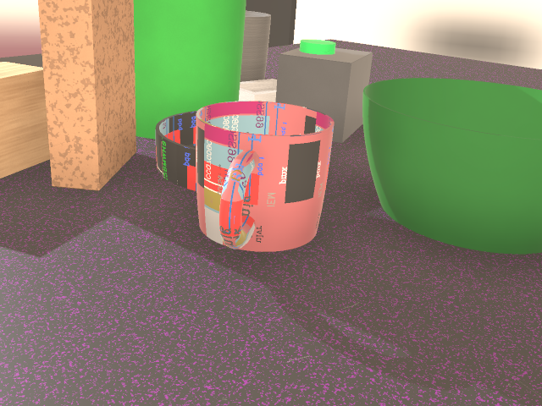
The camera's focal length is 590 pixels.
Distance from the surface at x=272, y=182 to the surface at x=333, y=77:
8.9 inches
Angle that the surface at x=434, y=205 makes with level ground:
70°
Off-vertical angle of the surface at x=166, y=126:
1°
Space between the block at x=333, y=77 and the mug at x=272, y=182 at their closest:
6.1 inches
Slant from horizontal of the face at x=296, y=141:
90°
